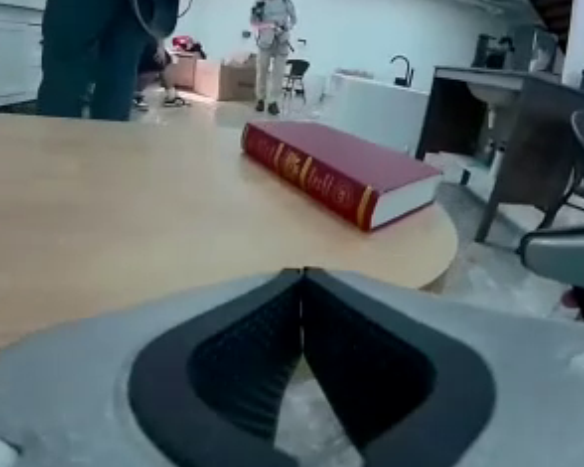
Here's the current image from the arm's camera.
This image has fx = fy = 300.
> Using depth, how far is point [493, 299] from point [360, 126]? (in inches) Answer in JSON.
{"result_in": 60.4}
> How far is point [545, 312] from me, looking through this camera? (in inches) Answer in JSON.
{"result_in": 35.3}
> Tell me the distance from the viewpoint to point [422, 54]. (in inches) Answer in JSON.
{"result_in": 168.0}
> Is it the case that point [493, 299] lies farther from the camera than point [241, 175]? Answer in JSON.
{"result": true}
